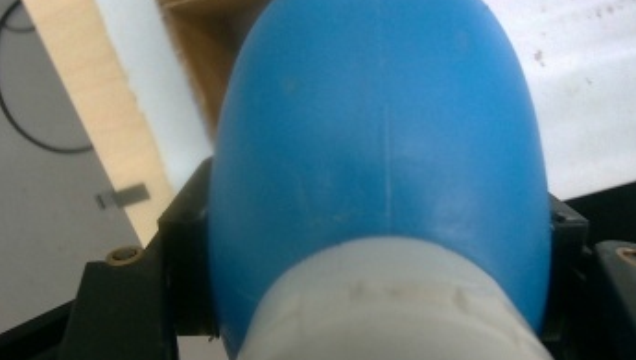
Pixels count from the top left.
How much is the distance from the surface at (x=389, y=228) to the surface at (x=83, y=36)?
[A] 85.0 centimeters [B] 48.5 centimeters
[B]
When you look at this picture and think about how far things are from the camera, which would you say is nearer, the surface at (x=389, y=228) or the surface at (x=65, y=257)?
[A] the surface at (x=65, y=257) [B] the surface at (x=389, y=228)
[B]
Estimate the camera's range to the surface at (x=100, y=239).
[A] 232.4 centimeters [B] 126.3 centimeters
[B]
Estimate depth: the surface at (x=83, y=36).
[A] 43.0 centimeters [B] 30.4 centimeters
[A]
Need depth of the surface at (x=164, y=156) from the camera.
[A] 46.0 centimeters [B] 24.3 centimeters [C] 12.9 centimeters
[A]
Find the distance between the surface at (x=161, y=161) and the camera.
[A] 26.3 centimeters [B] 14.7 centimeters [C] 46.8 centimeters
[C]
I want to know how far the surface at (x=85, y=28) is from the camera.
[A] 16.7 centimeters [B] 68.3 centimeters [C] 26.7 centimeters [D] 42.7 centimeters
[D]
